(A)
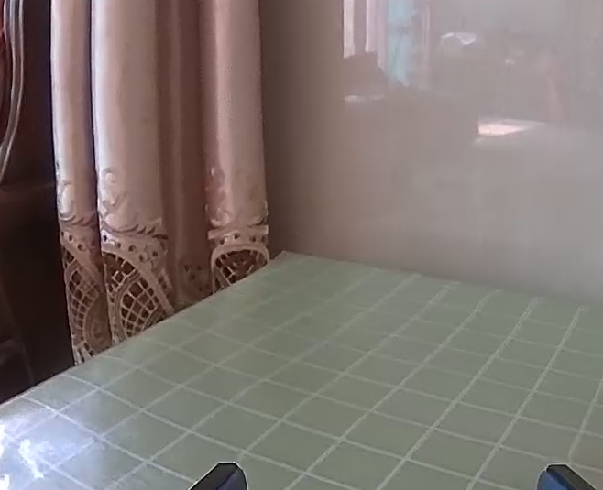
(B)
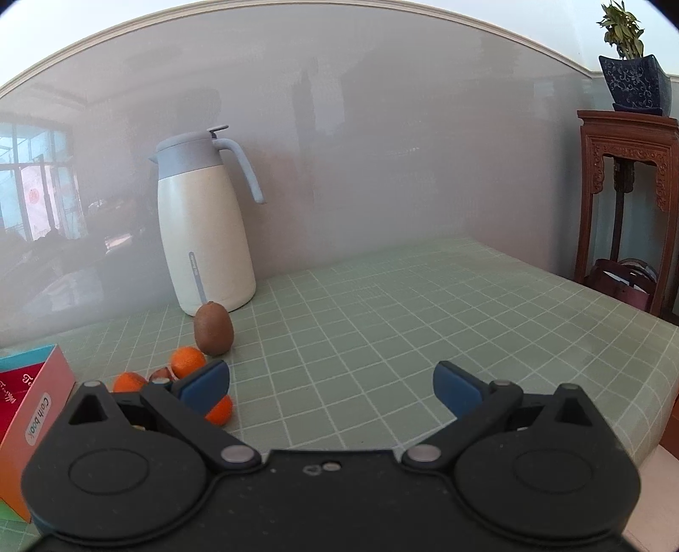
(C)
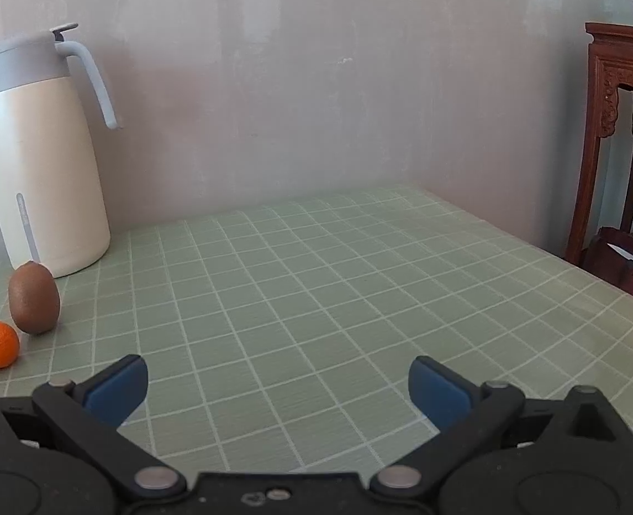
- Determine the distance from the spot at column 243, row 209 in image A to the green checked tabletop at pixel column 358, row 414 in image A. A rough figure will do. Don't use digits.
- Thirty-three centimetres.
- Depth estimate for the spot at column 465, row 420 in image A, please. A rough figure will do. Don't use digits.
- Thirty-five centimetres.
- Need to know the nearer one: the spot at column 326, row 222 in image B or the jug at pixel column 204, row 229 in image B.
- The jug at pixel column 204, row 229 in image B.
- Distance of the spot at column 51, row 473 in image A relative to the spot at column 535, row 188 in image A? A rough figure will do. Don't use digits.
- Forty-three centimetres.
